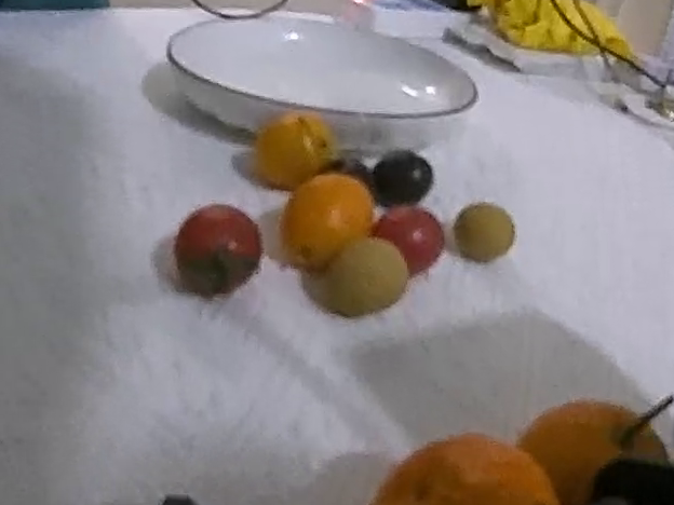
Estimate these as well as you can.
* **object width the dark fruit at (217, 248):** 2.9cm
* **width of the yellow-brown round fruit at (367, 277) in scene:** 3.0cm
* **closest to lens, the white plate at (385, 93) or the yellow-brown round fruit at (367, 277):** the yellow-brown round fruit
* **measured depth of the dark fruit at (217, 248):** 20.2cm
